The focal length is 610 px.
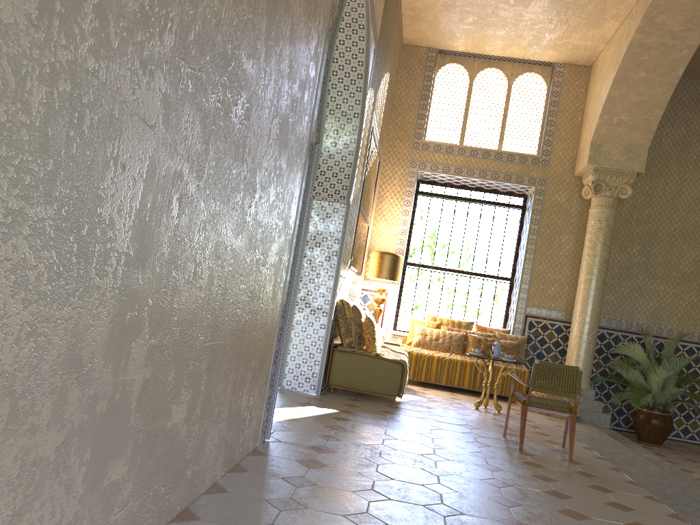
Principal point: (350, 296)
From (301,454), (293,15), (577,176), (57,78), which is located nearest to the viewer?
(57,78)

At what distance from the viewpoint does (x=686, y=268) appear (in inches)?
549

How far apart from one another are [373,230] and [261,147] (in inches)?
407

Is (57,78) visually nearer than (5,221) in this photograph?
No

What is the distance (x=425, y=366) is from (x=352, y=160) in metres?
5.30

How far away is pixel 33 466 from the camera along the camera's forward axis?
2.25 metres

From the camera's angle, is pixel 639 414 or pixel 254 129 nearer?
pixel 254 129

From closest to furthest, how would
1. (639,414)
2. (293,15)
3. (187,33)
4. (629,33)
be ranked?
(187,33)
(293,15)
(629,33)
(639,414)

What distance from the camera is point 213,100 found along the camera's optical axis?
3.40m

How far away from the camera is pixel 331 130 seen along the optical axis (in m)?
9.75

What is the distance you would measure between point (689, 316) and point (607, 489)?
905cm

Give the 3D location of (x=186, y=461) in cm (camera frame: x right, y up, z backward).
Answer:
(-106, -108, -395)

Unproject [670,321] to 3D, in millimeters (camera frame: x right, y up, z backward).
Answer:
(7383, -584, -13953)

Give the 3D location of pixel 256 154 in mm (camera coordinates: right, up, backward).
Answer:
(-674, 1027, -4374)

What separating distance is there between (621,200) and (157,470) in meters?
13.4

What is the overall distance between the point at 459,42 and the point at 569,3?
2964 millimetres

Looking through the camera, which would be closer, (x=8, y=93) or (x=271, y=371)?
(x=8, y=93)

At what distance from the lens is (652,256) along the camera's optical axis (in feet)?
46.0

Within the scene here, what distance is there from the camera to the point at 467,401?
11.9 meters

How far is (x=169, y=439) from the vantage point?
11.7ft

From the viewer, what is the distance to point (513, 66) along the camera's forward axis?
14.7m

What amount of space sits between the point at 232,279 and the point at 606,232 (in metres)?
11.1

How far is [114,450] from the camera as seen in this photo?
2885 mm
